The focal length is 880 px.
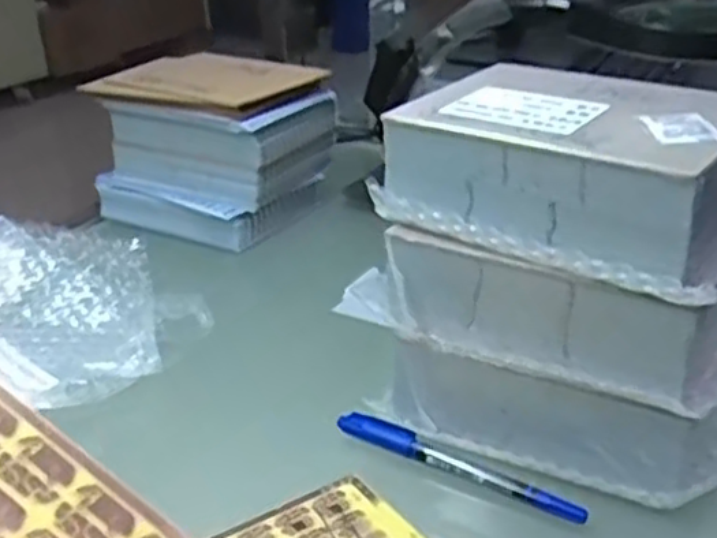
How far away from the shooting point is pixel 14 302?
1.843 feet

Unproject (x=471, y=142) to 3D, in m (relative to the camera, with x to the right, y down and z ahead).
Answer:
(0.052, -0.058, 0.406)

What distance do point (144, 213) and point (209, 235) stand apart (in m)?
0.072

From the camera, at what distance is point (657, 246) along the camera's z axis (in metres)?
0.367

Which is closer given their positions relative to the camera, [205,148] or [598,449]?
[598,449]

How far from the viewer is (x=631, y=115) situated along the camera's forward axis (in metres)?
0.411

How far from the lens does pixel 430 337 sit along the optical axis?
448mm

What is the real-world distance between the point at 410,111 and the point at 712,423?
0.228 meters

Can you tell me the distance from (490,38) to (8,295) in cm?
75.4

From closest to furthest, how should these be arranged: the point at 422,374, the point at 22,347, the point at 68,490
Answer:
the point at 68,490
the point at 422,374
the point at 22,347

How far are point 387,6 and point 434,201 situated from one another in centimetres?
65.7

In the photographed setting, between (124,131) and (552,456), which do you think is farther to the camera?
(124,131)

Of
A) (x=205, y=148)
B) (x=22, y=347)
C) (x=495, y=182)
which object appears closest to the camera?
(x=495, y=182)

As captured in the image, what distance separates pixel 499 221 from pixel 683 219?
87 mm

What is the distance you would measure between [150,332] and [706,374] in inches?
12.76

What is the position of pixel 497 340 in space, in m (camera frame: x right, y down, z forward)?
(0.069, 0.035, 0.438)

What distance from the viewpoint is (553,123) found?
40.8 centimetres

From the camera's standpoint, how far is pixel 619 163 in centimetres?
36.3

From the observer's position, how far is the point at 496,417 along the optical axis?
1.476ft

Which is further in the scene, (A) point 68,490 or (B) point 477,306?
(B) point 477,306

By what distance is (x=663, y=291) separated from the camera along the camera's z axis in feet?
1.190

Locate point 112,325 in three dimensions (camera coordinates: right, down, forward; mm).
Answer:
(-156, 36, 560)

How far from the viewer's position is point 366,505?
42.9cm
